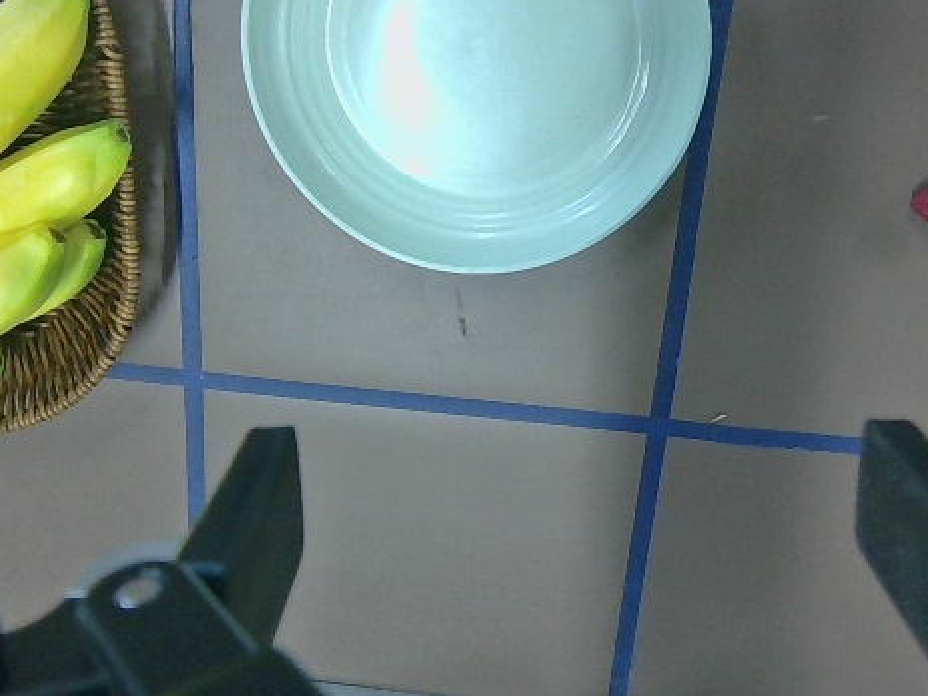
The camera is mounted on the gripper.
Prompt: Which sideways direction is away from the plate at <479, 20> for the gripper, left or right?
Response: right

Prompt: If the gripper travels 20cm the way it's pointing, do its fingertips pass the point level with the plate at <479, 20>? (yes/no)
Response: no

